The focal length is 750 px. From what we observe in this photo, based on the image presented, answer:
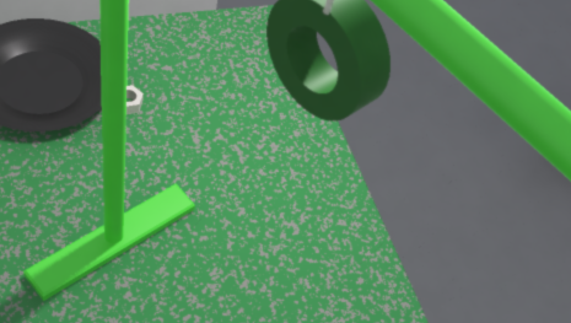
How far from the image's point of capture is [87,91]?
76.6 cm

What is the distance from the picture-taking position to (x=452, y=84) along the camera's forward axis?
216.4 centimetres

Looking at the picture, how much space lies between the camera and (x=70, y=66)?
78.5cm

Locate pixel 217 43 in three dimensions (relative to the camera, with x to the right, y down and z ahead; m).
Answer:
(-0.076, -0.132, 0.851)

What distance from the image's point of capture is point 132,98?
2.561ft

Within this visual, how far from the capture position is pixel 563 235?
1.92 metres

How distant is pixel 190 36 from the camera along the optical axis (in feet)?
2.79

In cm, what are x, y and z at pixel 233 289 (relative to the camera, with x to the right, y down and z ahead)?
(-4.7, 11.6, 67.5)

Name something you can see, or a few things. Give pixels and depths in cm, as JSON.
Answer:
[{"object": "plate", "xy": [32, 75], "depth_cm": 76.9}]

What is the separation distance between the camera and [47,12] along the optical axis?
3.702 ft

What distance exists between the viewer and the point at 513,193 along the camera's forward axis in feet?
6.45

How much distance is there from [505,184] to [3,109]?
4.985 feet

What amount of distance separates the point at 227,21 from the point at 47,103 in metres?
0.23
